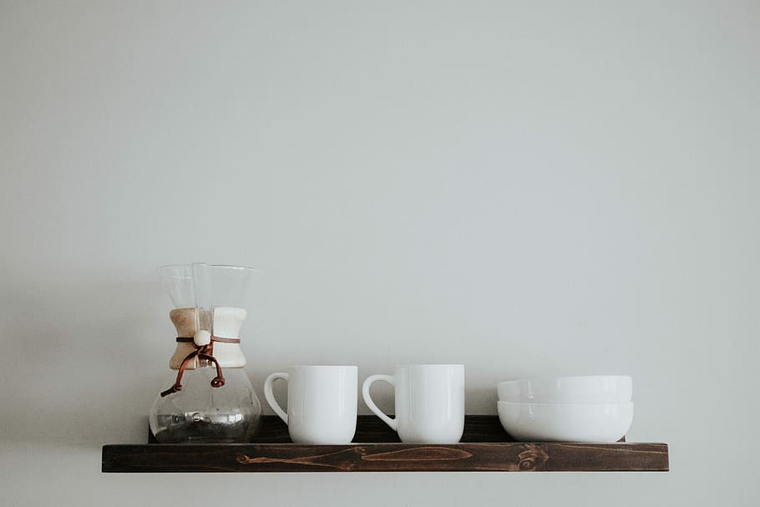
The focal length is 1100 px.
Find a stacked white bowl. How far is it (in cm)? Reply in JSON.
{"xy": [566, 408], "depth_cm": 130.9}
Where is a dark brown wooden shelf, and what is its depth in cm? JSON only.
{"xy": [386, 453], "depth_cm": 128.9}
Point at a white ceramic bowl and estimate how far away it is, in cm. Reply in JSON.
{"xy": [565, 420], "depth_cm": 131.0}
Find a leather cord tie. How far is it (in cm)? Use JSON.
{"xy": [200, 355], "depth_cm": 132.7}
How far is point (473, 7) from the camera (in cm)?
156.6
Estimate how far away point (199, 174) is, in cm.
151.1
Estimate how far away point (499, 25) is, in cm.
156.3
